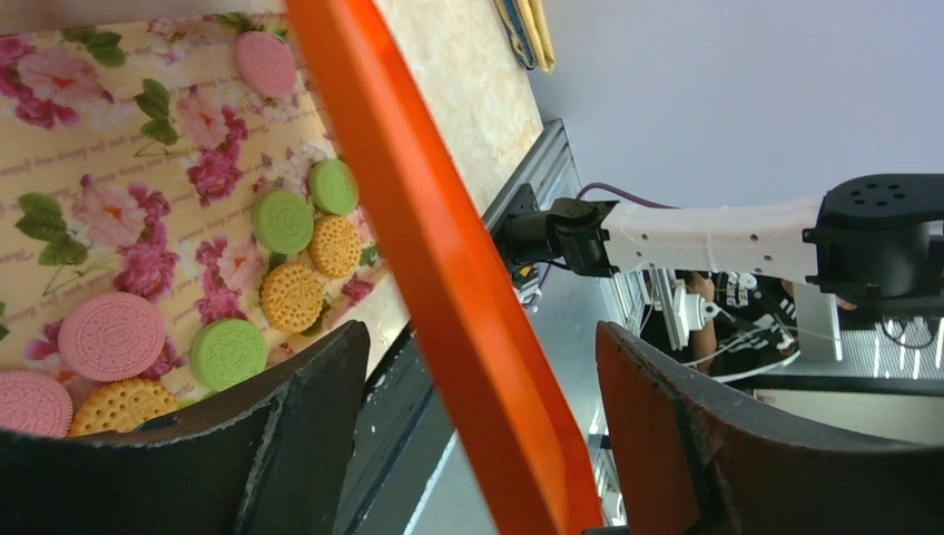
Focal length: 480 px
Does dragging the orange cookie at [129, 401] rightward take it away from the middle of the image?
No.
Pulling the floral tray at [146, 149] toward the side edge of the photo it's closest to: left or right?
Left.
